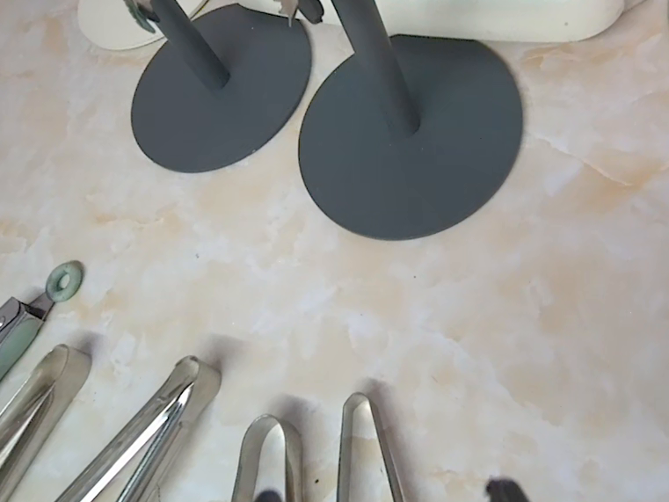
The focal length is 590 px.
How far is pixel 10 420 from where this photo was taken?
367mm

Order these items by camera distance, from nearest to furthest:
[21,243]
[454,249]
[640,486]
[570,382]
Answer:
[640,486] → [570,382] → [454,249] → [21,243]

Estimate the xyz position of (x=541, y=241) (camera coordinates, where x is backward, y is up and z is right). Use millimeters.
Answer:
(-301, 6, 109)

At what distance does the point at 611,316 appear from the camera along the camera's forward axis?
0.905 ft

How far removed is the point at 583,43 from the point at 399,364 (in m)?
0.208

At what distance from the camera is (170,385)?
0.324 m

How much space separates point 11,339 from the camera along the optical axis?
38.4 cm

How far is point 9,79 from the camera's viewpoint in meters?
0.513

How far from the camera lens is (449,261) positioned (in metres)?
0.316

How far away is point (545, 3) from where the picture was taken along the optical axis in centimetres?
30.6

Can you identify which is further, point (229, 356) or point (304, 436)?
point (229, 356)

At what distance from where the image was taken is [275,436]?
0.315 metres

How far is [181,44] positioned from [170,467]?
0.235 m

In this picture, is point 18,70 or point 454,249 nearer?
point 454,249

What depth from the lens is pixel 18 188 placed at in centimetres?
45.6

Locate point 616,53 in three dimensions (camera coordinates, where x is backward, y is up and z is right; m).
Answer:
(-0.326, 0.109, 0.167)

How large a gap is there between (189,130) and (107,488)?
0.687ft

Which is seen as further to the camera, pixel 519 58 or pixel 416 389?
pixel 519 58

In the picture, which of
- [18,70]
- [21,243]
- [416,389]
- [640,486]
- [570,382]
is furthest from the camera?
[18,70]

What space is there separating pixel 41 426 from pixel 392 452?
204 mm

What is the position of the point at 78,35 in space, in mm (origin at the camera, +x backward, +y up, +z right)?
(-506, 172, -213)

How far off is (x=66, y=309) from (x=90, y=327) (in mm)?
25

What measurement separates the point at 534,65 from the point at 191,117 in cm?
23.5
